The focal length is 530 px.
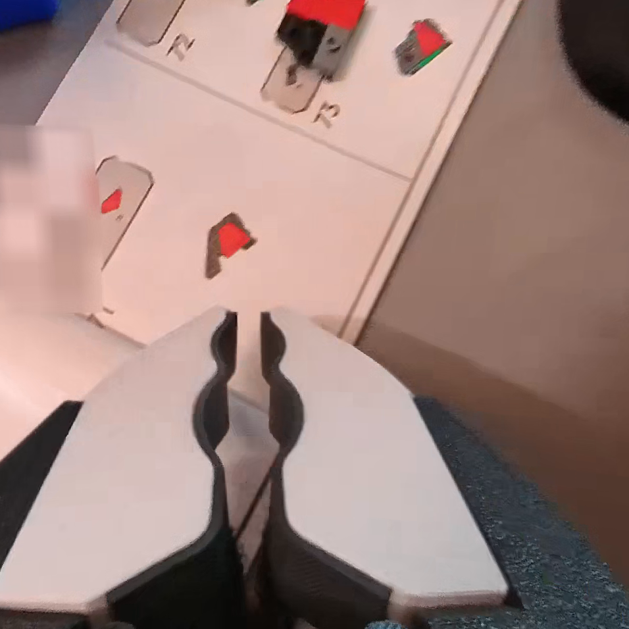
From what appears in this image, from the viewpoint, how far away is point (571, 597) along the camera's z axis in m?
0.065

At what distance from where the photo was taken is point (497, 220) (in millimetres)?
187

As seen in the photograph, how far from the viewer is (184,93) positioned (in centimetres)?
18.2

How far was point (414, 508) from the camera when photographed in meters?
0.075

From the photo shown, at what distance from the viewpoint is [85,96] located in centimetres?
17.7

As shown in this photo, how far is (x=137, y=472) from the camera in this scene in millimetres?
77

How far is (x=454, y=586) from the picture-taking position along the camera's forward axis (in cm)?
6.5

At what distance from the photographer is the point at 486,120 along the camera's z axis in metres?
0.195

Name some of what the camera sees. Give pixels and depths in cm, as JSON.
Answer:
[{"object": "table", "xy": [541, 367], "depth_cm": 17.6}, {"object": "open instruction booklet", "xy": [254, 162], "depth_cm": 17.9}]
